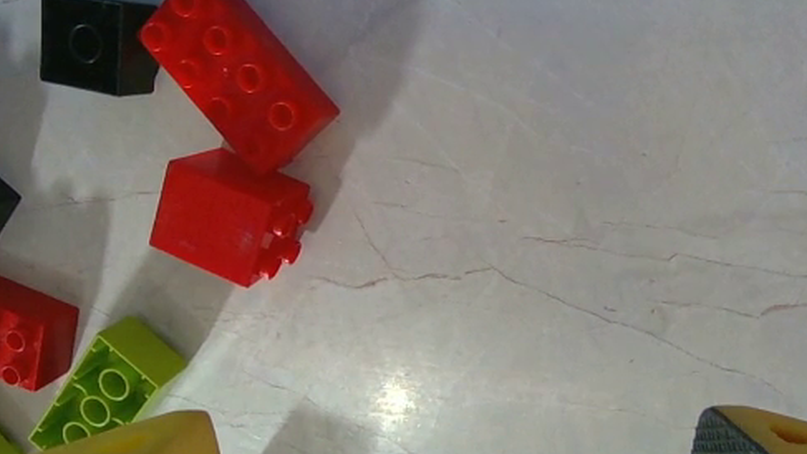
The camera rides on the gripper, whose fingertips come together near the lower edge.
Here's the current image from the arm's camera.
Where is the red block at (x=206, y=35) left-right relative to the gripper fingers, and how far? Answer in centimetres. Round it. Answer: Left by 8 cm
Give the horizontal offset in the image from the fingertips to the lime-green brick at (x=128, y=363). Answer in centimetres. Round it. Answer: Left by 13 cm
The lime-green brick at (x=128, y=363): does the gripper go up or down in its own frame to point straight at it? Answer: Down
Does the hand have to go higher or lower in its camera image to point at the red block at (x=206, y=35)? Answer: Up
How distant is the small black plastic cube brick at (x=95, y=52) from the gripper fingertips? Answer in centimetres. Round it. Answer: About 19 cm
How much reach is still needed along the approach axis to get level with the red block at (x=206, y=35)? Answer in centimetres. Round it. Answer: About 14 cm
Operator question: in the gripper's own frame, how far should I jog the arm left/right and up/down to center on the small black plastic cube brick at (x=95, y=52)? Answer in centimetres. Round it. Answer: Left by 12 cm; up by 2 cm
